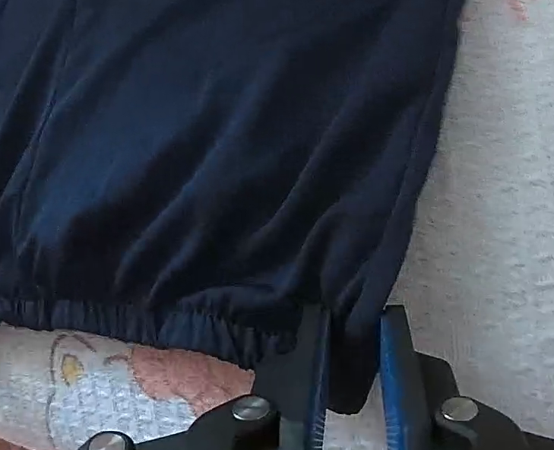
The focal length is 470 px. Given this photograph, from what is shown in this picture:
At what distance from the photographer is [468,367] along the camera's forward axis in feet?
0.358

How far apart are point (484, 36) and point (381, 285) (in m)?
0.084

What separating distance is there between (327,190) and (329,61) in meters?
0.040

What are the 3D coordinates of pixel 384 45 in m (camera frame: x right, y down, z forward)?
(0.031, -0.053, 0.128)

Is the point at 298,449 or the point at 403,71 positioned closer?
the point at 298,449

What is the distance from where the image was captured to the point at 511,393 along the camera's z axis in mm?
106

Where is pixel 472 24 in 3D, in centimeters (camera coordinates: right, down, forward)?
(6.0, -6.4, 12.9)

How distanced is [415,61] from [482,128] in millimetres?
27

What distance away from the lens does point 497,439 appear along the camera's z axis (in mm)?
64

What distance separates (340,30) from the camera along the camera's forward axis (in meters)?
0.133

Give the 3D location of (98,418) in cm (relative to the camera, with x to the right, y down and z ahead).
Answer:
(-6.1, 6.3, 13.7)

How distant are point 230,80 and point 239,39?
0.050ft

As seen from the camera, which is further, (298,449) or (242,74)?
(242,74)

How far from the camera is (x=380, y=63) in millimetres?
126

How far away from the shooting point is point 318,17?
13.5cm

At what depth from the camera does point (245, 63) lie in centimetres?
13.9

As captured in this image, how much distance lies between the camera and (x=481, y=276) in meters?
0.112

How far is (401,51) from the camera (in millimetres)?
126

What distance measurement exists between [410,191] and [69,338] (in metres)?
0.121

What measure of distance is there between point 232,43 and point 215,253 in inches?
2.66
